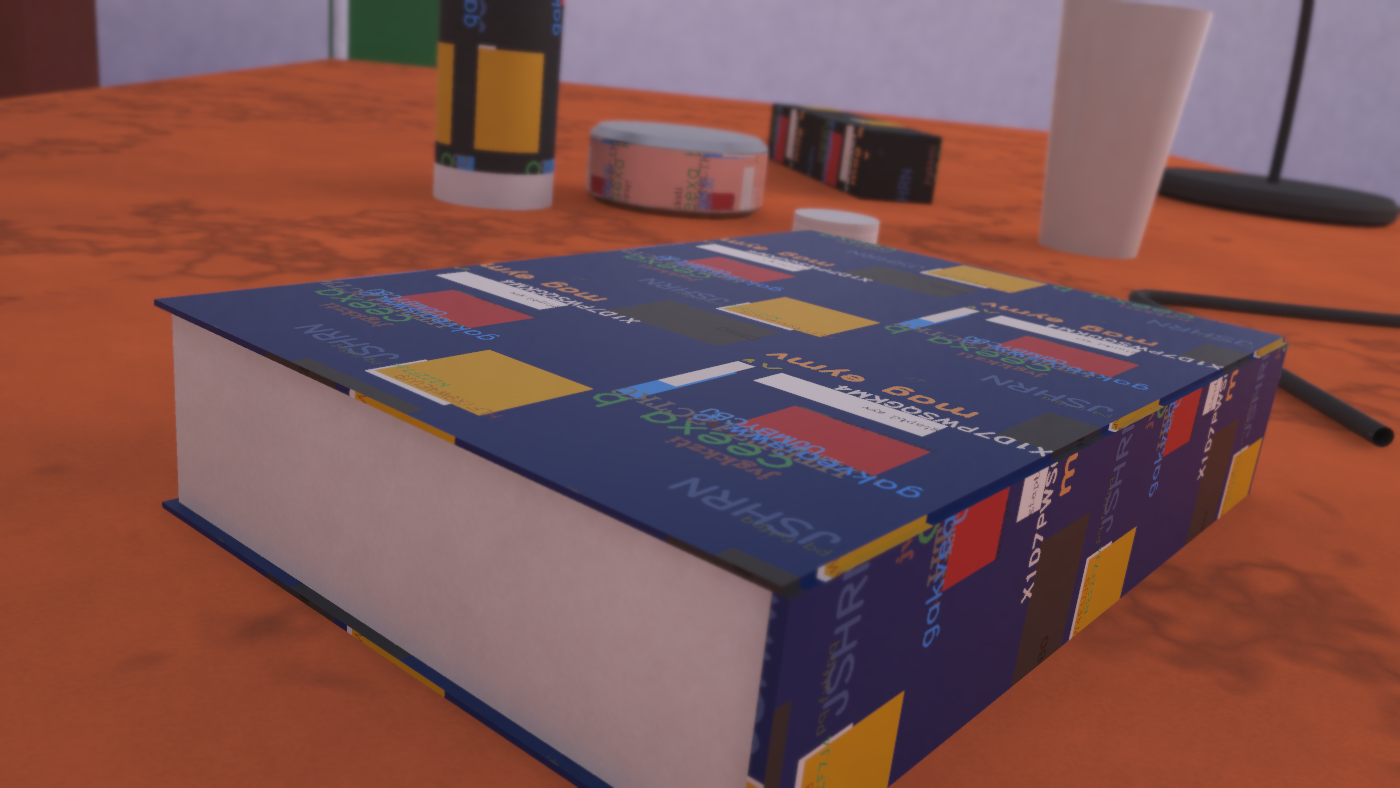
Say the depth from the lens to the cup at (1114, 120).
51.5cm
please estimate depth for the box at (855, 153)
65.6cm
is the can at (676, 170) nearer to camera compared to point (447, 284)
no
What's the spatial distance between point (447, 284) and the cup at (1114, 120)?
40.1cm
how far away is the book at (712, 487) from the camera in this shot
12.5cm
